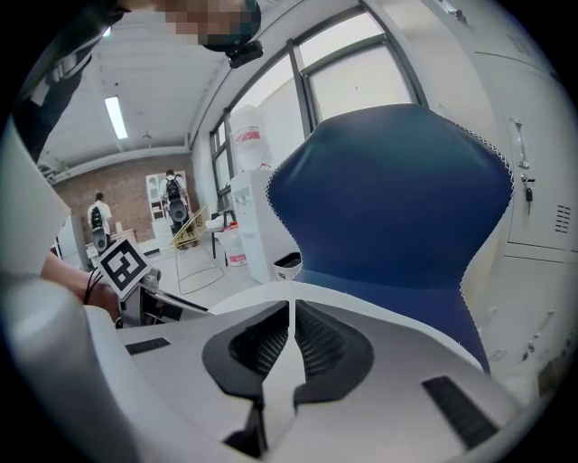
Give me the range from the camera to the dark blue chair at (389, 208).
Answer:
Approximately 0.203 m
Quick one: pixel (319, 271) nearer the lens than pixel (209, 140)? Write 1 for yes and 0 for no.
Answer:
1
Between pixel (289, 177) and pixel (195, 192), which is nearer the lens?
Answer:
Pixel (289, 177)
